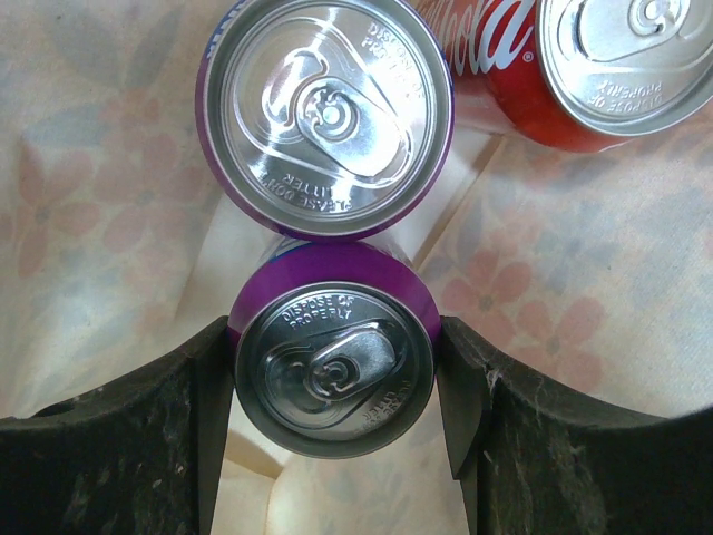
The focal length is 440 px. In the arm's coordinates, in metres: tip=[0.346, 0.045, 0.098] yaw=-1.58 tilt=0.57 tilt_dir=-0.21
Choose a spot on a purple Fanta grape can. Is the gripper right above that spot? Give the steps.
Purple Fanta grape can: at (325, 95)
Where the gripper would land: (338, 323)
Error right in the image ≈ -0.005 m
Error up in the image ≈ 0.071 m
Image right, in the arm's axes = (cos(yaw), sin(yaw)) = (cos(-1.58), sin(-1.58)) = (-0.009, -1.000)
Image up, in the arm's axes = (-sin(yaw), cos(yaw)) = (1.000, -0.009)
Move = error right × image right + error up × image up = -0.005 × (-0.009, -1.000) + 0.071 × (1.000, -0.009) = (0.071, 0.004) m
New position = tip + move = (0.346, 0.045) + (0.071, 0.004) = (0.417, 0.049) m
Distance to move = √(0.071² + 0.004²) = 0.071 m
Lined up (within 0.02 m)? 0.071 ≥ 0.02, so no
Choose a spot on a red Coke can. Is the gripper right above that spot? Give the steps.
Red Coke can: at (575, 75)
Where the gripper would land: (338, 323)
Error right in the image ≈ 0.053 m
Error up in the image ≈ 0.075 m
Image right, in the arm's axes = (cos(yaw), sin(yaw)) = (cos(-1.58), sin(-1.58)) = (-0.009, -1.000)
Image up, in the arm's axes = (-sin(yaw), cos(yaw)) = (1.000, -0.009)
Move = error right × image right + error up × image up = 0.053 × (-0.009, -1.000) + 0.075 × (1.000, -0.009) = (0.075, -0.054) m
New position = tip + move = (0.346, 0.045) + (0.075, -0.054) = (0.421, -0.009) m
Distance to move = √(0.075² + (-0.054)²) = 0.092 m
Lined up (within 0.02 m)? 0.092 ≥ 0.02, so no
